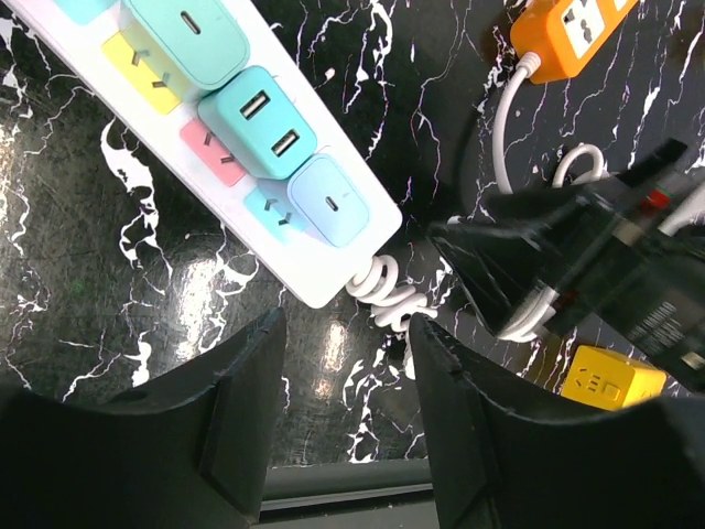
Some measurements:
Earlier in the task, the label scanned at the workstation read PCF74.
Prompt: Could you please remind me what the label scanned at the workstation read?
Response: The scanned label read PCF74.

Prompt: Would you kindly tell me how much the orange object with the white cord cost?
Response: Sorry, the photo can't show its price.

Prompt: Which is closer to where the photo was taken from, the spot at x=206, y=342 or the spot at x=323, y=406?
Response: The spot at x=206, y=342.

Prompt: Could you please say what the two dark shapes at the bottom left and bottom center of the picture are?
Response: They look like the black fingers of the gripper.

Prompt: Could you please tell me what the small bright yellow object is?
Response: An electrical socket adapter

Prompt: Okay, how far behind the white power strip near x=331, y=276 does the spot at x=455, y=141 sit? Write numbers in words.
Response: Six centimetres.

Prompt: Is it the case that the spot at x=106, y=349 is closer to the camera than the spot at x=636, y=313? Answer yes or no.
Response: No.

